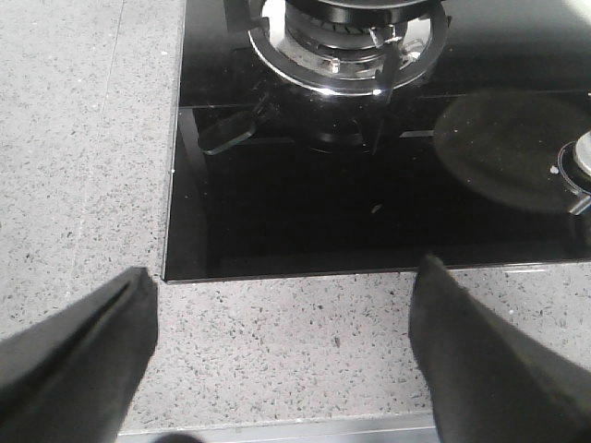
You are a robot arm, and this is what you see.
**Question:** Work out how much farther point (119, 44) lies from the camera than point (355, 201) does. Roughly is fine. Say it as you would aloud.
**Answer:** three inches

**Question:** what is distance of point (74, 161) to the camera
Roughly is fine. Say it as you would aloud.
**Answer:** fourteen inches

**Question:** Point (508, 198) is how far from the camera? Roughly is fine. Say it as you would aloud.
**Answer:** thirteen inches

**Question:** I'd like the distance from the camera to point (367, 226). Roughly is fine. Say it as you would aloud.
**Answer:** thirteen inches

**Question:** What's the 3D distance point (367, 226) to point (200, 175)? Roughly is fine. Say it as you would aloud.
**Answer:** five inches

**Question:** Please determine how far apart point (508, 198) and point (493, 258) are. Roughly is fine. Say it as you would aloud.
**Answer:** two inches

